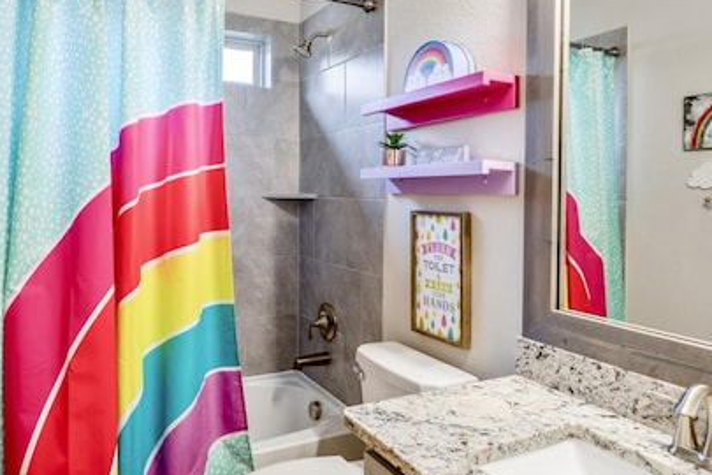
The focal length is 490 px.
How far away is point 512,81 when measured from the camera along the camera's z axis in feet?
4.25

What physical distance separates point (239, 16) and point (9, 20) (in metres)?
1.22

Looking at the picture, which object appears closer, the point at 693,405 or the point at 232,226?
the point at 693,405

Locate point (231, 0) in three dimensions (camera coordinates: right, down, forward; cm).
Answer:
(-62, -117, 227)

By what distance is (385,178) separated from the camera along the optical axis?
1786 millimetres

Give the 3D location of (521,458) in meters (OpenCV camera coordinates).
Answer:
(0.29, 0.39, 0.97)

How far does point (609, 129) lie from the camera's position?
3.70 feet

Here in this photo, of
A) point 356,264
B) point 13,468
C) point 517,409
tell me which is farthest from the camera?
point 356,264

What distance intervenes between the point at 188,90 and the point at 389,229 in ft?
2.88

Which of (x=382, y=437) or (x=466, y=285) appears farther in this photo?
(x=466, y=285)

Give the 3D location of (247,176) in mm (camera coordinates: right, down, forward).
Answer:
(-558, -313, 2430)

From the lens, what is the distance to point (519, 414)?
42.8 inches

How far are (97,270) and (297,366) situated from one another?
1.16m

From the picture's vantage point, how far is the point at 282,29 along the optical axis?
7.97ft

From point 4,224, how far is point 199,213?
22.2 inches

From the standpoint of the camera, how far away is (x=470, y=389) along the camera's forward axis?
1.21 meters

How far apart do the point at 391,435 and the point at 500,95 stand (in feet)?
2.94

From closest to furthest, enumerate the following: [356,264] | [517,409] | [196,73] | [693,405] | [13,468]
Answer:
[693,405] < [517,409] < [13,468] < [196,73] < [356,264]

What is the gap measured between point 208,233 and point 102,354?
19.1 inches

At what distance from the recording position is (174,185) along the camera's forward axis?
158cm

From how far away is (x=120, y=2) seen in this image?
147 cm

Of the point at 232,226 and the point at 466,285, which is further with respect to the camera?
the point at 232,226

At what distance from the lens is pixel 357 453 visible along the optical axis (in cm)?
196
